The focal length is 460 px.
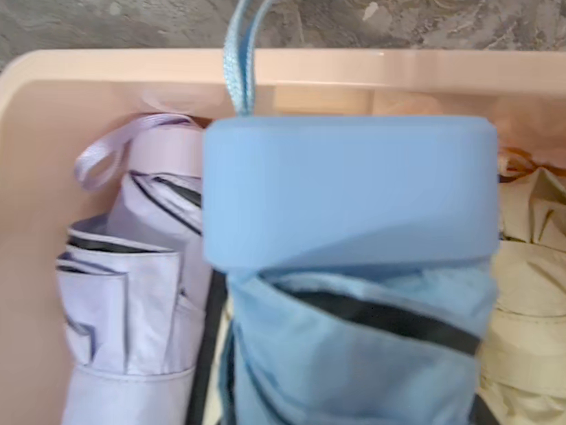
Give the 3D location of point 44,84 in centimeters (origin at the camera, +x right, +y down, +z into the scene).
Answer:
(-9.6, -5.1, 20.6)

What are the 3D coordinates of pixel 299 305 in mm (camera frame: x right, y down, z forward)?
(3, 13, 72)

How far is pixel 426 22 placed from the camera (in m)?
0.265

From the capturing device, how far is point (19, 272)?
8.93 inches

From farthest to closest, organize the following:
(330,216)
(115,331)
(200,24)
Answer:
(200,24)
(115,331)
(330,216)

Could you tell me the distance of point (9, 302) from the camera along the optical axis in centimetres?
22.7

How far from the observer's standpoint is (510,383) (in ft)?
0.622

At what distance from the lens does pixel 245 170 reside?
0.075m

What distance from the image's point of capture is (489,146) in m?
0.072

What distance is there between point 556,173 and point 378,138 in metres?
0.175

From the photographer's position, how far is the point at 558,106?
0.123 m

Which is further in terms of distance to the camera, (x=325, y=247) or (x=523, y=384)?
(x=523, y=384)

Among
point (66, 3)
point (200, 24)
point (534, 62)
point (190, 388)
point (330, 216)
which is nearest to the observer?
point (330, 216)

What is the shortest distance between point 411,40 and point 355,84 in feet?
0.503

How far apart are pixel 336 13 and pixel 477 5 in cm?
9.2

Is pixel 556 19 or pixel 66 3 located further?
pixel 66 3

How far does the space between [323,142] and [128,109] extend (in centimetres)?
17.2

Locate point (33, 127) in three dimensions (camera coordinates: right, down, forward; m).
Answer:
(-0.105, -0.036, 0.217)

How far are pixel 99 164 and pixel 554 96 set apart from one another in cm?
20.1

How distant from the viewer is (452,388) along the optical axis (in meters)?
0.073

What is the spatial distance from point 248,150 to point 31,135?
17.7cm

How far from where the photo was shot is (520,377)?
0.188 meters
